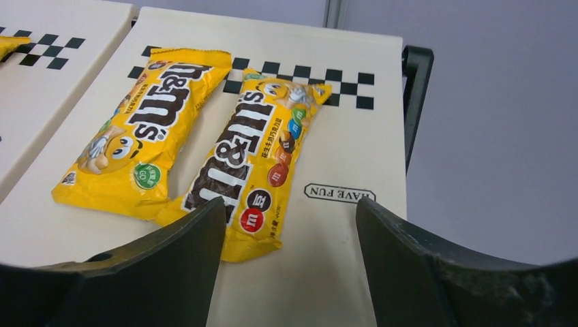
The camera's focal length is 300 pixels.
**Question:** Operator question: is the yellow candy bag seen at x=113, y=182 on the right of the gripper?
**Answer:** nope

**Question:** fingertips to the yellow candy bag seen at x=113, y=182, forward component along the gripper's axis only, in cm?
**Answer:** around 0.9 cm

